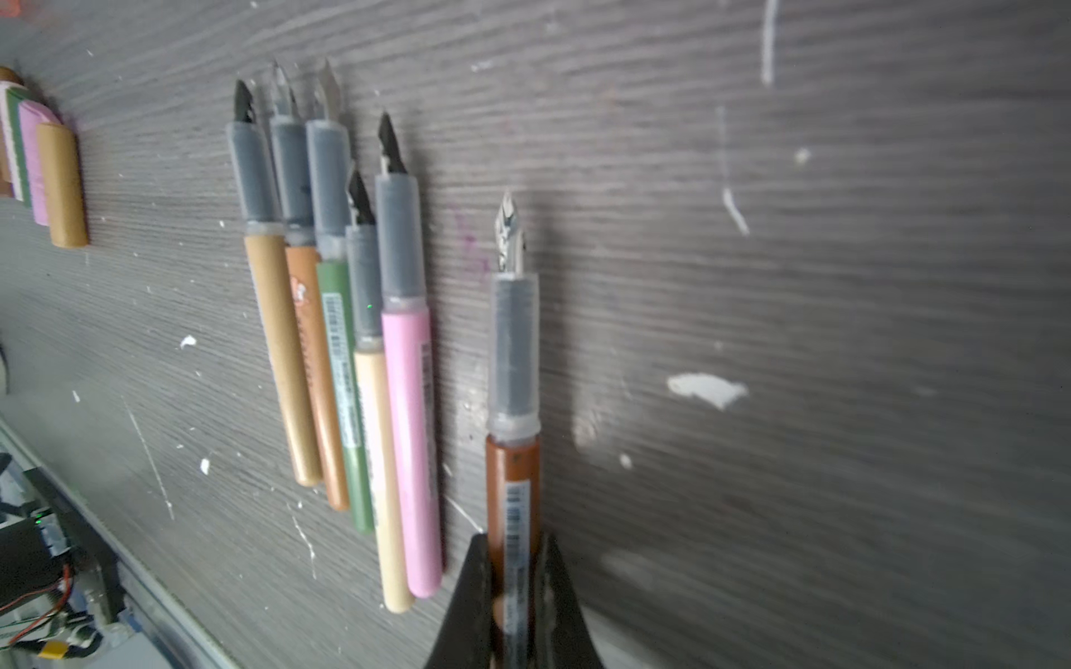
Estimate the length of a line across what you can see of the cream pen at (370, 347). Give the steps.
Real size ≈ 12.2 cm
Edge pixels: (353, 171), (397, 613)
Size in the image = √((397 - 353)² + (613 - 171)²) = 444 px
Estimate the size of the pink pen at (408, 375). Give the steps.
Real size ≈ 11.8 cm
Edge pixels: (396, 140), (420, 597)
Size in the image = √((420 - 396)² + (597 - 140)²) = 458 px
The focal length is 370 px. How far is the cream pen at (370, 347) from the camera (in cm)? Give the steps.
Distance from the camera = focal length × real size / size in the image = 370 × 12.2 / 444 = 10.2 cm
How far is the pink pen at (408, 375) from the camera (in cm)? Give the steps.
Distance from the camera = focal length × real size / size in the image = 370 × 11.8 / 458 = 9.5 cm
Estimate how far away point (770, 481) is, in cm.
6.9
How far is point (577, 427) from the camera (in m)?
0.086
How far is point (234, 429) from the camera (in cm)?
16.4
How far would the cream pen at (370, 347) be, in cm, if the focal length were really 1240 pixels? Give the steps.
Distance from the camera = focal length × real size / size in the image = 1240 × 12.2 / 444 = 34.1 cm
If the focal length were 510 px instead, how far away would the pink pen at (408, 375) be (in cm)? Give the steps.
Distance from the camera = focal length × real size / size in the image = 510 × 11.8 / 458 = 13.1 cm
